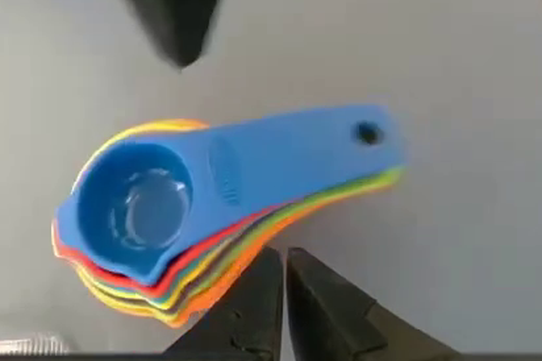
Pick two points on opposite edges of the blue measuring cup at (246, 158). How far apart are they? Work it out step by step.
Actual span ≈ 12.2 cm
Endpoints: (67, 245), (359, 105)
Apparent span = √((359 − 67)² + (245 − 105)²) = 324 px
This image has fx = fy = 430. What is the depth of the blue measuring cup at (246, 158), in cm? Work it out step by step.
Distance from the camera = focal length × actual span / apparent span = 430 × 12.2 / 324 = 16.2 cm
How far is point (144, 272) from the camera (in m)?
0.152
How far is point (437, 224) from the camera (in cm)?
19.9
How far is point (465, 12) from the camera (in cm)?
22.6
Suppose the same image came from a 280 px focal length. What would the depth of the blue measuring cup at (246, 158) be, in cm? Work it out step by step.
Distance from the camera = focal length × actual span / apparent span = 280 × 12.2 / 324 = 10.5 cm
